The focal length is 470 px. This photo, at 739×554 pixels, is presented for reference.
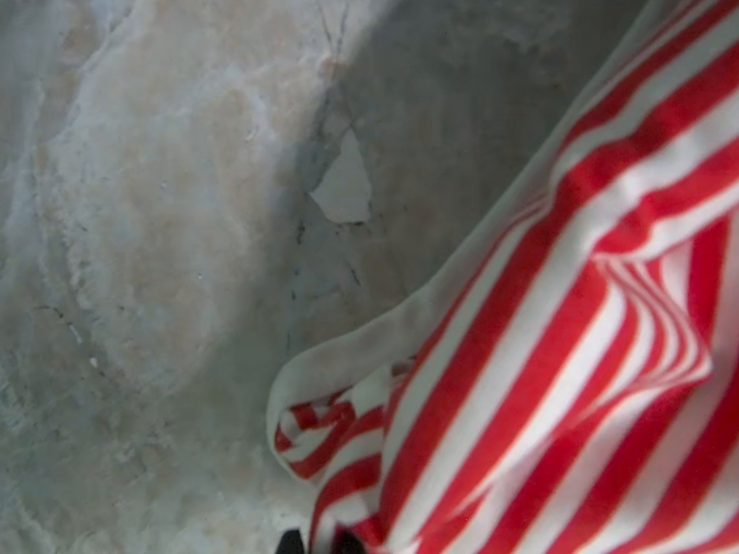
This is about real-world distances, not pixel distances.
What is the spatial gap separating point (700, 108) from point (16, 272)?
0.491ft

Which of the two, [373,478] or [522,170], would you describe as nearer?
[373,478]

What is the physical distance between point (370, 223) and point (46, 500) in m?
0.12

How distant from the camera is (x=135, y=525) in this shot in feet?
0.42

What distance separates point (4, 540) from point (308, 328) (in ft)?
0.35

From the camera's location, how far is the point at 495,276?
0.08 m

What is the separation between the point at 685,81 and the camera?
7.9cm

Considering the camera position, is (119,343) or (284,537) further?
(119,343)

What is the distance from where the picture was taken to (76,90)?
111 mm

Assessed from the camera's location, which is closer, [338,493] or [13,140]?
[338,493]

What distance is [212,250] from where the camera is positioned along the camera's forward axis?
4.71 inches

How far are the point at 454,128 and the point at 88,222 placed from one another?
0.10m

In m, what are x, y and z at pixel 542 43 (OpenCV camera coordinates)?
(0.041, -0.053, 0.120)

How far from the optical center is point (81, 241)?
11.6cm

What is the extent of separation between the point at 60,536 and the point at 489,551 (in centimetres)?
11.8

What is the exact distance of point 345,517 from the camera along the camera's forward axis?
0.09m

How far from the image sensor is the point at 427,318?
0.13 metres

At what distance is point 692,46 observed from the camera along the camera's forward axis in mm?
81

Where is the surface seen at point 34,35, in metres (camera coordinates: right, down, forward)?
(-0.083, -0.056, 0.108)

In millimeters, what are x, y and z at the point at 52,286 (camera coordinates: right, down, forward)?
(-85, 2, 117)
